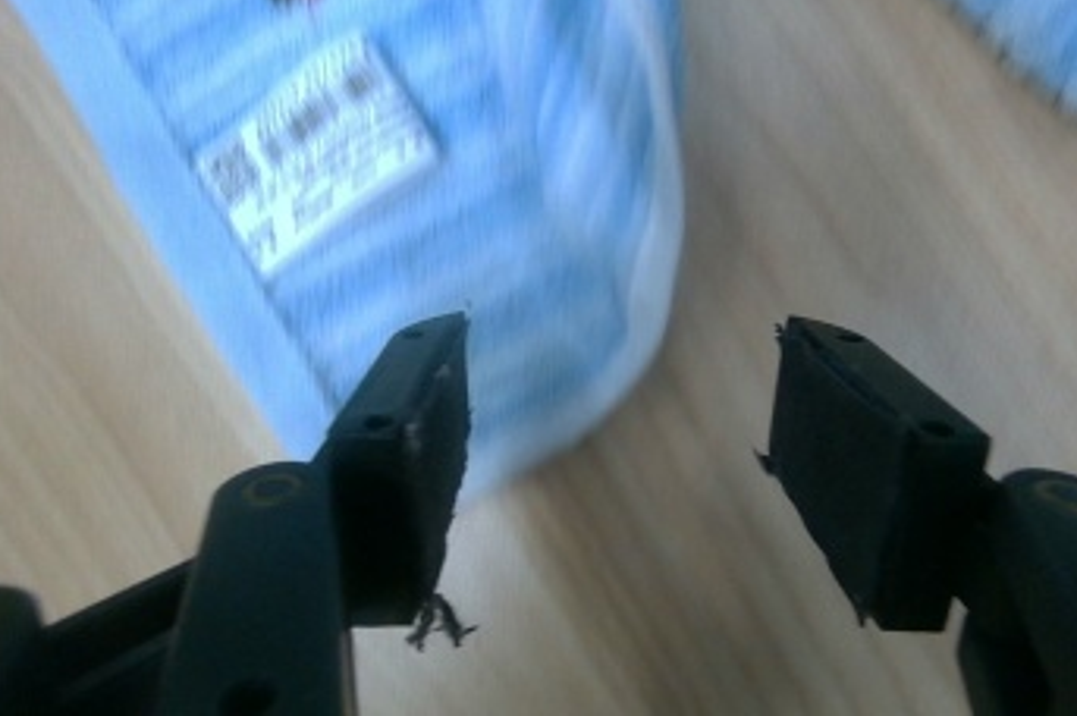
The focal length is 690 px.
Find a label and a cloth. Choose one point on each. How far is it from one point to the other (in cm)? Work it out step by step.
Label: pixel (318, 149), depth ≈ 13.1 cm
Cloth: pixel (582, 387), depth ≈ 13.2 cm
Gap in the image plane ≈ 6.9 cm
Depth gap = 13.2 - 13.1 = 0.1 cm
Distance = √(gap in the image plane² + depth gap²) = √(6.9² + 0.1²) = 6.9 cm
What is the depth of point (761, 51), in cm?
12.9
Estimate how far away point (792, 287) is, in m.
0.13
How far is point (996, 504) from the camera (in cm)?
6.8
